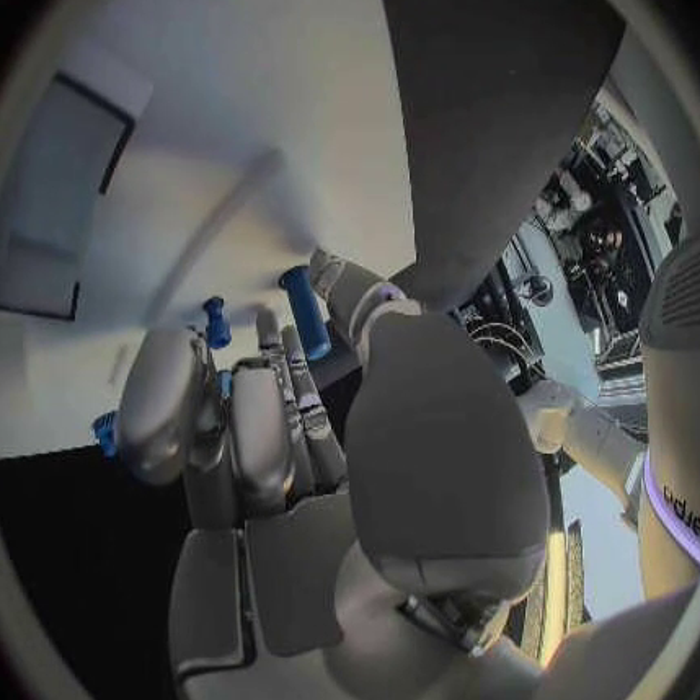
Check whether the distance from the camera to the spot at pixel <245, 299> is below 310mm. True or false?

true

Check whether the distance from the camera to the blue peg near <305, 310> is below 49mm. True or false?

false

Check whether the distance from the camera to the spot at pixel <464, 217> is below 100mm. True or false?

false

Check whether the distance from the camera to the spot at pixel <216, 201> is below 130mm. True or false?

true

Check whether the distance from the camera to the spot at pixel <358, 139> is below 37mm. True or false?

false

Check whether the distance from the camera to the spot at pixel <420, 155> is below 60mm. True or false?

false

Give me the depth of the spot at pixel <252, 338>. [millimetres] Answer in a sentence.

It's roughly 169mm from the lens.

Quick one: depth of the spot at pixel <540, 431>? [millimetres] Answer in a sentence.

Its depth is about 351mm.

